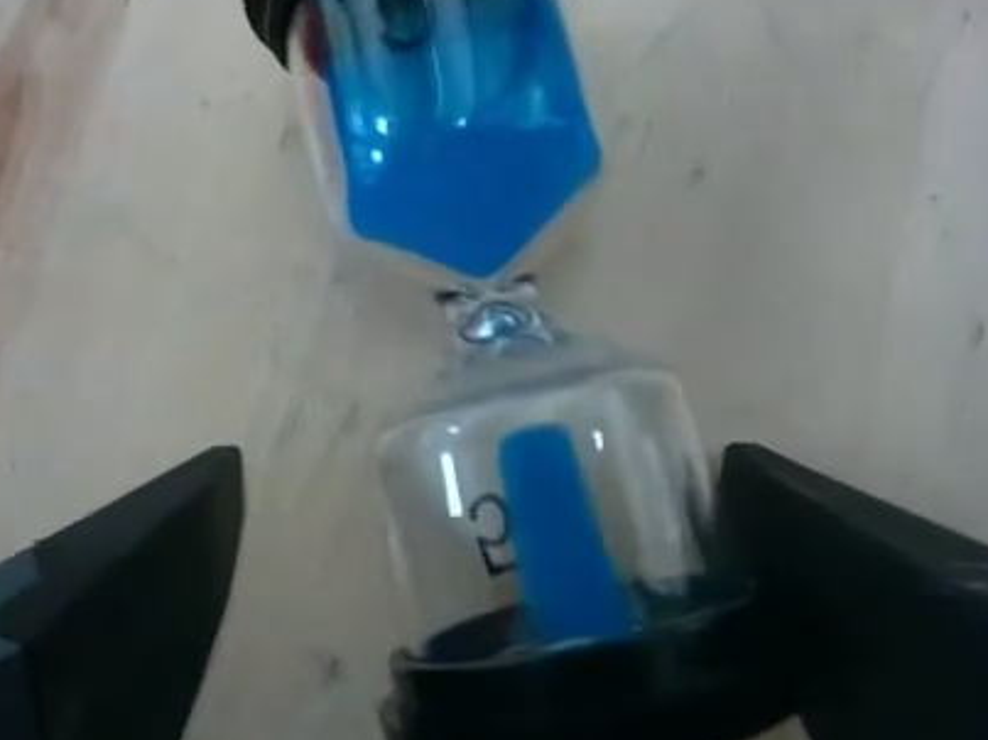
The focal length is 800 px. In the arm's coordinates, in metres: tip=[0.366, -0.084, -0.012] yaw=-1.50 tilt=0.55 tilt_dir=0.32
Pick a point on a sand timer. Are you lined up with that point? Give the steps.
Sand timer: pixel (469, 258)
Going straight down, the gripper lands at: (487, 476)
Gap right in the image ≈ 0.000 m
Gap up in the image ≈ 0.025 m
Image right, in the arm's axes = (cos(yaw), sin(yaw)) = (cos(-1.50), sin(-1.50)) = (0.071, -0.997)
Image up, in the arm's axes = (-sin(yaw), cos(yaw)) = (0.997, 0.071)
Move = gap right · image right + gap up · image up = 0.000 · (0.071, -0.997) + 0.025 · (0.997, 0.071) = (0.025, 0.002) m
Target = tip + move = (0.366, -0.084) + (0.025, 0.002) = (0.391, -0.082) m
Length of the move = √(0.025² + 0.002²) = 0.025 m
Lined up (within 0.02 m)? 0.025 ≥ 0.02, so no
